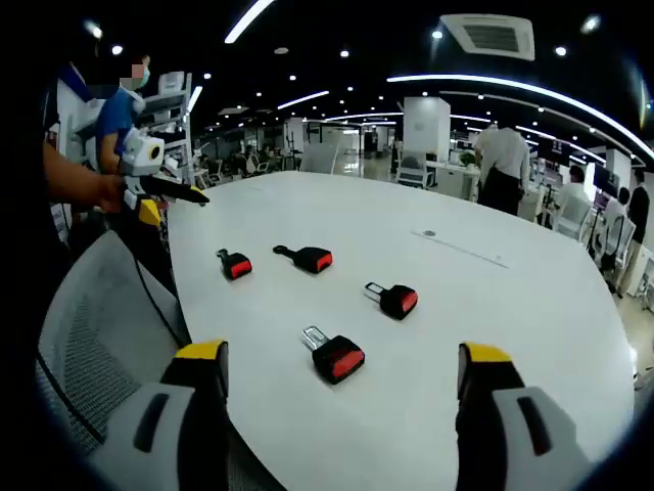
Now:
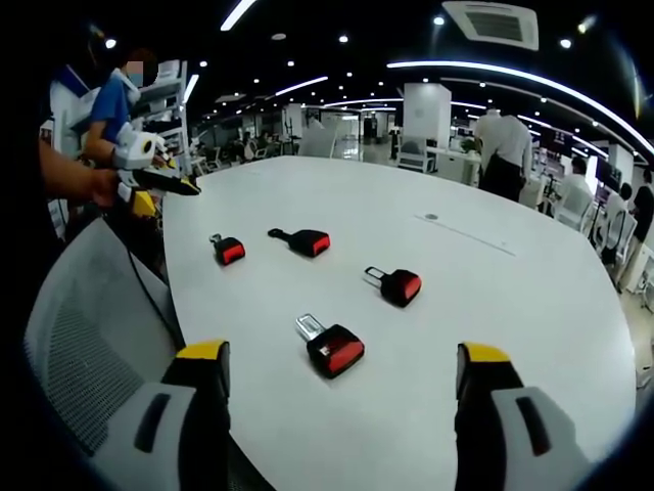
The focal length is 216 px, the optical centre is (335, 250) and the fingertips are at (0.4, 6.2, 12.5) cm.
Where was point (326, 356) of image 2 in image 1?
[329, 364]
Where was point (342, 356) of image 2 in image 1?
[344, 364]
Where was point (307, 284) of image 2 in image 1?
[310, 299]
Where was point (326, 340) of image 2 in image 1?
[330, 349]
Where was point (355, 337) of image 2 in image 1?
[356, 346]
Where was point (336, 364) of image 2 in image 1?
[339, 371]
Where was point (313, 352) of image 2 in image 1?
[317, 360]
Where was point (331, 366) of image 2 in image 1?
[334, 373]
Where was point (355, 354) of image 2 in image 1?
[356, 362]
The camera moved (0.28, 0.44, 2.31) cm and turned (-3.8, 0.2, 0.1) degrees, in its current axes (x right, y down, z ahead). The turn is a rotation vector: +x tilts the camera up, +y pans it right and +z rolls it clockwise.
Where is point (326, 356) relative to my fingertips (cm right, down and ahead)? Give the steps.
Match in image 1: (329, 364)
Lens distortion: too large to triangulate
Depth ≈ 19.6 cm
Right of the camera ≈ -0.9 cm
Down from the camera ≈ 10.6 cm
Offset = (right, down, depth) - fingertips = (-0.9, 10.6, 19.6) - (0.4, 6.2, 12.5) = (-1.3, 4.4, 7.1) cm
Between the fingers? no
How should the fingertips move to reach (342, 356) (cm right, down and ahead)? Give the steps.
Match in image 1: (344, 364)
Lens distortion: too large to triangulate
Depth ≈ 19.9 cm
Right of the camera ≈ 0.7 cm
Down from the camera ≈ 10.7 cm
Offset = (right, down, depth) - fingertips = (0.7, 10.7, 19.9) - (0.4, 6.2, 12.5) = (0.3, 4.5, 7.4) cm
Between the fingers? no
